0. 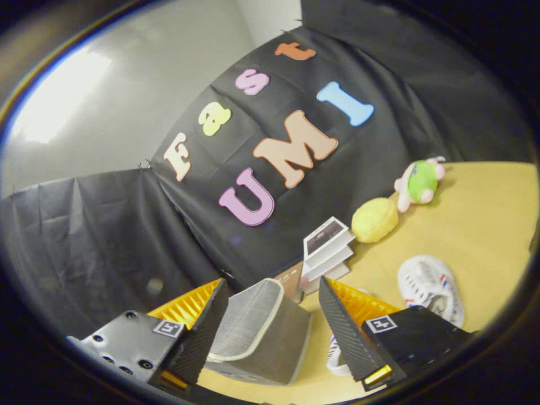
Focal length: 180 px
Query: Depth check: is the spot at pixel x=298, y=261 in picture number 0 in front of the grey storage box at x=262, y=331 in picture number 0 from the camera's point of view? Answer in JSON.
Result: {"result": false}
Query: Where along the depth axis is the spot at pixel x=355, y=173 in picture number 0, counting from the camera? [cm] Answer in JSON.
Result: {"result_cm": 88.9}
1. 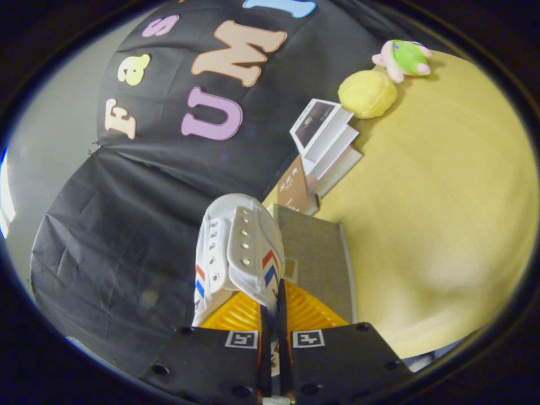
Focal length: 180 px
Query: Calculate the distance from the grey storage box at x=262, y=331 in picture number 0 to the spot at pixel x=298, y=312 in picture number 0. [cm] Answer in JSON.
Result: {"result_cm": 14.5}
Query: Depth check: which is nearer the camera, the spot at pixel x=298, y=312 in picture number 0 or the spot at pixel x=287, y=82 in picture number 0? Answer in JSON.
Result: {"result": "spot at pixel x=298, y=312 in picture number 0"}
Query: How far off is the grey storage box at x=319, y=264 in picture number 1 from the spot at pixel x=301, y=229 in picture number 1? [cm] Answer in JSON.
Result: {"result_cm": 7.2}
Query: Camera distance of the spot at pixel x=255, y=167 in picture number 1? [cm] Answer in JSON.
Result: {"result_cm": 106.4}
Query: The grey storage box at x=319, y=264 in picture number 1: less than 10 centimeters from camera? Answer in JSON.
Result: {"result": false}
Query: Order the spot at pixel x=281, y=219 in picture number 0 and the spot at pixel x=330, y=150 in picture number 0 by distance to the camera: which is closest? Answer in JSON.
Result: {"result": "spot at pixel x=330, y=150 in picture number 0"}
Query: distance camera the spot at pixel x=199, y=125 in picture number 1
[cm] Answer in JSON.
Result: {"result_cm": 87.4}
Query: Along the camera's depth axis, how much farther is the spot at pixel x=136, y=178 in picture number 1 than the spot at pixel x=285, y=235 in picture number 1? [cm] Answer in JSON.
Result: {"result_cm": 69.6}
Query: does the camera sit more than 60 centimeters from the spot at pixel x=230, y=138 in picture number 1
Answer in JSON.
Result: {"result": true}
